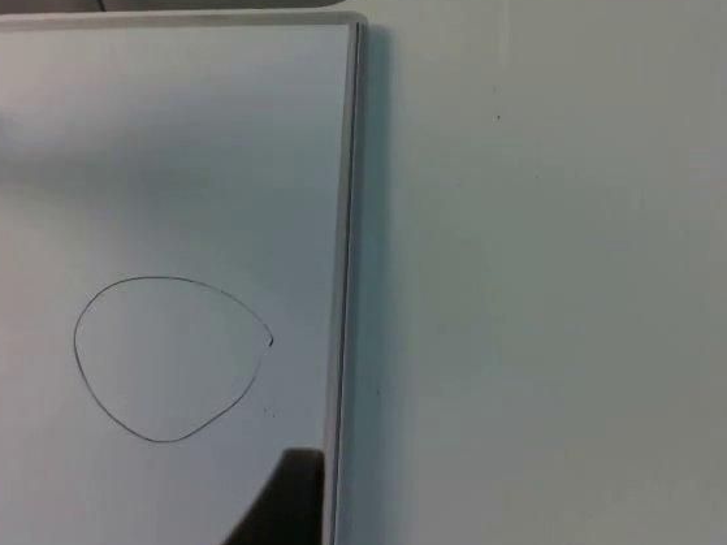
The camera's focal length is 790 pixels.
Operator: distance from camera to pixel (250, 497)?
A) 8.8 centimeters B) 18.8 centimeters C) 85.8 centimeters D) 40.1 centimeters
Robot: D) 40.1 centimeters
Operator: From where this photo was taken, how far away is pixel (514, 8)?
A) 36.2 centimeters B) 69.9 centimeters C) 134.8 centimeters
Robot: B) 69.9 centimeters
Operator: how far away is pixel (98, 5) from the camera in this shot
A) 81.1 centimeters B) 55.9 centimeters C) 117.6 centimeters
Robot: A) 81.1 centimeters
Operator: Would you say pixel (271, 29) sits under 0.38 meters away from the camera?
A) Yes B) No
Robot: B) No
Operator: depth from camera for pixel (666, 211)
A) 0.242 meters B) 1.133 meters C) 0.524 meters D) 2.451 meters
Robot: C) 0.524 meters
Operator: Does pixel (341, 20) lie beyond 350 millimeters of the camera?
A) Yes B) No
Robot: A) Yes
